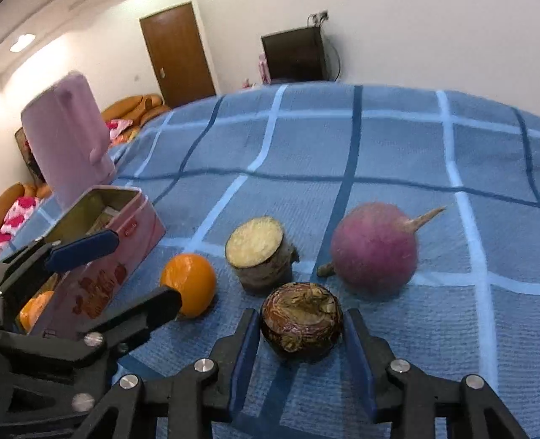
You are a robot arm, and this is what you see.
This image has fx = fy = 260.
Q: I want to know how far the spot at (452, 294) is from the camera.
[A] 24.8 cm
[B] 11.6 cm
A: [B] 11.6 cm
Q: I want to know how far the spot at (369, 70) is from the camera.
[A] 127.6 cm
[B] 82.9 cm
A: [A] 127.6 cm
Q: I want to know how far the spot at (396, 64) is from the camera.
[A] 108.9 cm
[B] 288.3 cm
[C] 66.9 cm
[D] 177.2 cm
A: [A] 108.9 cm
Q: I want to know how far the spot at (282, 394) is from the camera.
[A] 10.4 cm
[B] 18.6 cm
A: [A] 10.4 cm
Q: I want to know how far the spot at (148, 76) is from the camera.
[A] 232.8 cm
[B] 336.8 cm
[C] 704.5 cm
[D] 487.1 cm
A: [B] 336.8 cm
Q: I want to know how far the spot at (370, 246) is from the camera.
[A] 6.6 cm
[B] 4.0 cm
[C] 11.1 cm
A: [C] 11.1 cm
Q: If I'm looking through this camera, how far away is the spot at (318, 31)?
[A] 129.1 cm
[B] 89.8 cm
A: [A] 129.1 cm
Q: Distance of the spot at (369, 70) relative to the spot at (148, 76)?
[A] 359.2 cm
[B] 168.2 cm
[C] 767.2 cm
[D] 78.8 cm
A: [A] 359.2 cm
